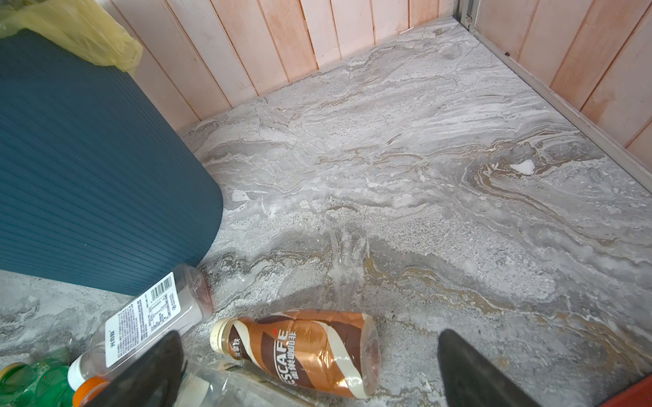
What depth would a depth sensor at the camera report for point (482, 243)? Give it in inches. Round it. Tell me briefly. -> Seen from the camera, point (482, 243) lies at a depth of 11 inches.
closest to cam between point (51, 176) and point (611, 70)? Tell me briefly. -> Of point (51, 176) and point (611, 70), the camera is closer to point (51, 176).
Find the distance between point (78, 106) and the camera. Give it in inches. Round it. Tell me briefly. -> The distance from the camera to point (78, 106) is 7 inches.
